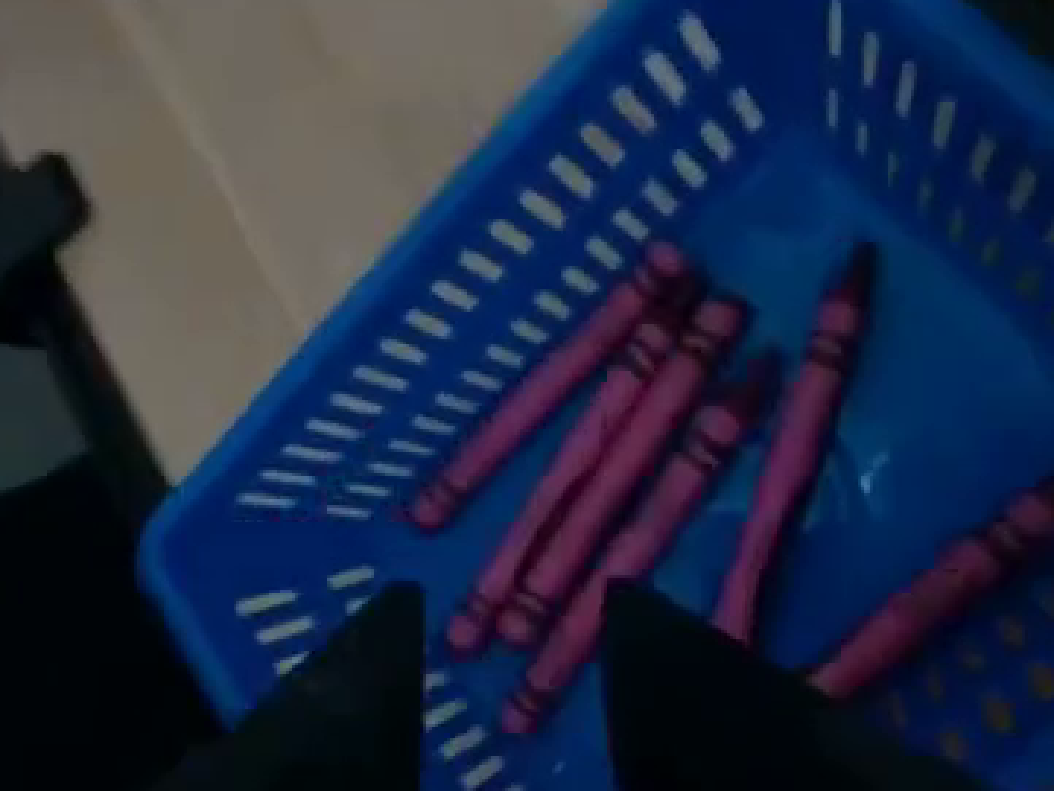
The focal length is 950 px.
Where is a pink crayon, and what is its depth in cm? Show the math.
Pixel: (728, 413)
Endpoints: (506, 728), (771, 355)
Apparent size = sqrt((771 - 506)**2 + (728 - 355)**2) = 458 px
Real size ~ 9.1 cm
Distance from the camera = focal length * real size / apparent size = 950 * 9.1 / 458 = 18.9 cm
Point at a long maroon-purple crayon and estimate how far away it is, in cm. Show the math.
Pixel: (658, 284)
Endpoints: (425, 527), (681, 259)
Apparent size = sqrt((681 - 425)**2 + (527 - 259)**2) = 371 px
Real size ~ 7.6 cm
Distance from the camera = focal length * real size / apparent size = 950 * 7.6 / 371 = 19.5 cm
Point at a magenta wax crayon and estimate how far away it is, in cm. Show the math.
Pixel: (722, 313)
Endpoints: (507, 641), (735, 298)
Apparent size = sqrt((735 - 507)**2 + (641 - 298)**2) = 412 px
Real size ~ 8.2 cm
Distance from the camera = focal length * real size / apparent size = 950 * 8.2 / 412 = 18.9 cm
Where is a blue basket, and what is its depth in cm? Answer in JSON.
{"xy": [786, 115], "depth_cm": 16.8}
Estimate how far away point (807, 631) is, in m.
0.171
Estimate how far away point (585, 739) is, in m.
0.190
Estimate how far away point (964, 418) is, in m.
0.161
